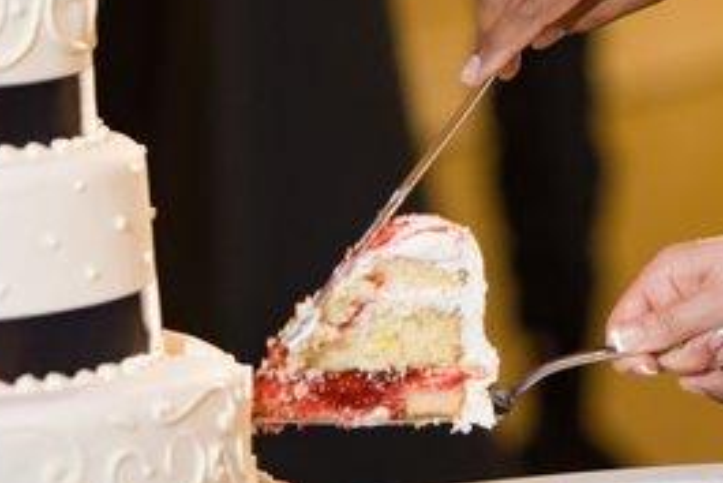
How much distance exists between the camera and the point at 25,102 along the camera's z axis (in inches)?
129

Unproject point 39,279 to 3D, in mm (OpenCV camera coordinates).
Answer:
(-204, 24, 3234)

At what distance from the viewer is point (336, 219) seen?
7.61 m

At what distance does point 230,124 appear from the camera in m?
7.41

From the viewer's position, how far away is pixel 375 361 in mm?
3718

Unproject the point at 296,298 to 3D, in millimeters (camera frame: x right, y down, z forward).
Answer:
(-98, 86, 7635)

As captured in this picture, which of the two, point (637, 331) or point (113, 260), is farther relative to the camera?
point (637, 331)

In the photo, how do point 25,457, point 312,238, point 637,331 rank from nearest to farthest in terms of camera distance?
point 25,457, point 637,331, point 312,238

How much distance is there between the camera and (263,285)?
24.8ft

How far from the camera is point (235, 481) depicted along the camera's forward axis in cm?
339

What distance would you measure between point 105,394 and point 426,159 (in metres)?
0.50

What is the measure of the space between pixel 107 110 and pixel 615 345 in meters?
3.55

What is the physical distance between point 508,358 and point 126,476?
6429mm

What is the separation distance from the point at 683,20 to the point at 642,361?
629 centimetres

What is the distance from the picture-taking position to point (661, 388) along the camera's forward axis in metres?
10.4

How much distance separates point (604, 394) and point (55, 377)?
696 centimetres

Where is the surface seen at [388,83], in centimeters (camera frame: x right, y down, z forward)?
(4, -24, 769)

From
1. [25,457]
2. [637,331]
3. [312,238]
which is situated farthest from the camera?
[312,238]

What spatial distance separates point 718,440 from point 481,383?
22.8 ft

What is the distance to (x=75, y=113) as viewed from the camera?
3337mm

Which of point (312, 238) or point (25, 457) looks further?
point (312, 238)

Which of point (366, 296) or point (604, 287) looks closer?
point (366, 296)

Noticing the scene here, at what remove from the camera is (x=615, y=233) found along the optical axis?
1022 centimetres
